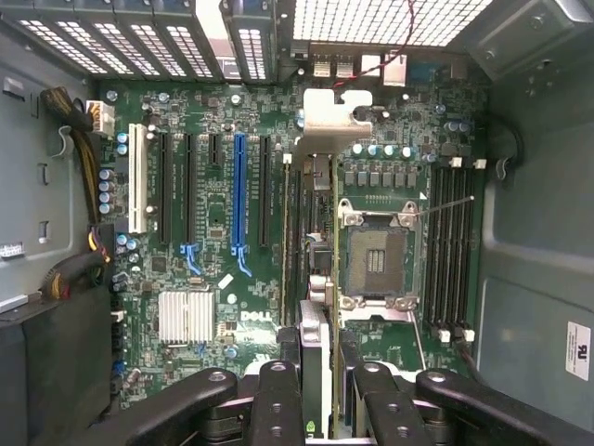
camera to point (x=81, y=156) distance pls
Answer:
roughly 27.7 cm
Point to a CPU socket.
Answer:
(x=376, y=258)
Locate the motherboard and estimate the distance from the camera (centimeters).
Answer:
(x=213, y=200), 30.2 cm
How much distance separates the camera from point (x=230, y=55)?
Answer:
roughly 24.2 cm
